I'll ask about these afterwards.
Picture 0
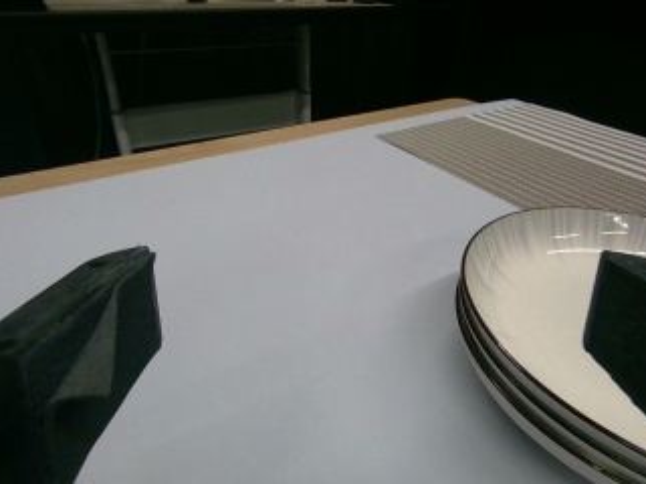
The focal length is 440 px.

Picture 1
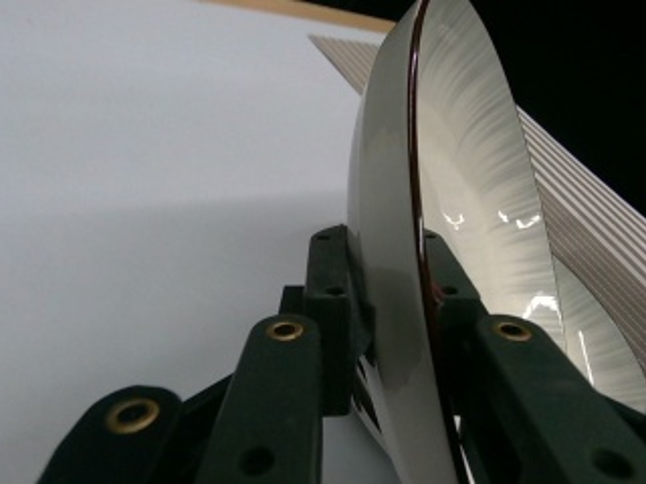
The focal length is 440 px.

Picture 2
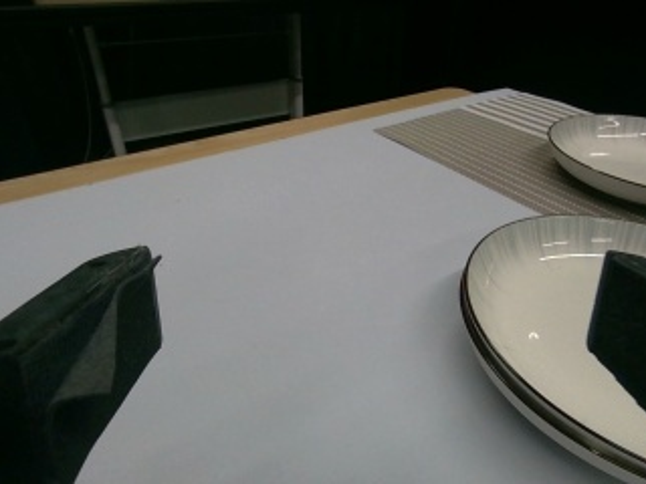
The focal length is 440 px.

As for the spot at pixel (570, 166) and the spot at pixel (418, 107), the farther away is the spot at pixel (418, 107).
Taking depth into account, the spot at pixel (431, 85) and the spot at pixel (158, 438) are 1479mm apart.
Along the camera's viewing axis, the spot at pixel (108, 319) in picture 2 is 72mm out.
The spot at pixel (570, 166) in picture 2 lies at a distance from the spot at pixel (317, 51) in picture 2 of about 1668mm.
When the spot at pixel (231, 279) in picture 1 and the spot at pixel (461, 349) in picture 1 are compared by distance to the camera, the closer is the spot at pixel (461, 349) in picture 1.
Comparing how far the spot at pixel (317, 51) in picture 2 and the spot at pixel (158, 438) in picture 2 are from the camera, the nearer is the spot at pixel (158, 438) in picture 2.
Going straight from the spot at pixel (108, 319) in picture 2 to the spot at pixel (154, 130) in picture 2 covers 1768mm.
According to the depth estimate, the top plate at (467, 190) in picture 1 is 207mm from the camera.
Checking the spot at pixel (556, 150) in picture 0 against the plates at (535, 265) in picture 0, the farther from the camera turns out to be the spot at pixel (556, 150) in picture 0.
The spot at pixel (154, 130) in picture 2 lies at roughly 1674mm from the camera.
